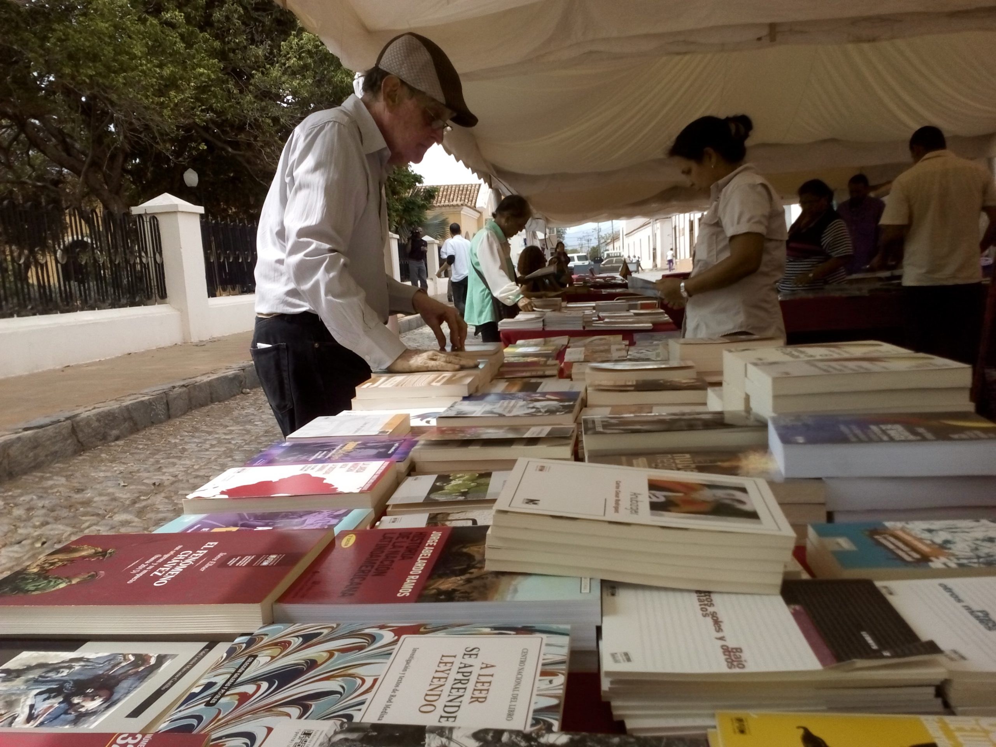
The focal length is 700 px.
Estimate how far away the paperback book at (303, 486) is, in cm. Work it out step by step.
Edge pixels: (188, 494), (396, 486)
Actual span ~ 31.5 cm
Apparent span = sqrt((396 - 188)**2 + (494 - 486)**2) = 208 px
Distance from the camera = focal length * actual span / apparent span = 700 * 31.5 / 208 = 106.0 cm
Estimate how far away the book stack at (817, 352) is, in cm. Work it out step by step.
Edge pixels: (723, 370), (913, 353)
Actual span ~ 34.3 cm
Apparent span = sqrt((913 - 723)**2 + (370 - 353)**2) = 191 px
Distance from the camera = focal length * actual span / apparent span = 700 * 34.3 / 191 = 125.7 cm
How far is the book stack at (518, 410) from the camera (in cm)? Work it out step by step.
Edge pixels: (444, 410), (581, 408)
Actual span ~ 27.3 cm
Apparent span = sqrt((581 - 444)**2 + (410 - 408)**2) = 137 px
Distance from the camera = focal length * actual span / apparent span = 700 * 27.3 / 137 = 139.5 cm
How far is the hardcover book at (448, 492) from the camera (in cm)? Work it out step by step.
Edge pixels: (391, 497), (503, 486)
Actual span ~ 16.9 cm
Apparent span = sqrt((503 - 391)**2 + (497 - 486)**2) = 113 px
Distance from the camera = focal length * actual span / apparent span = 700 * 16.9 / 113 = 104.7 cm
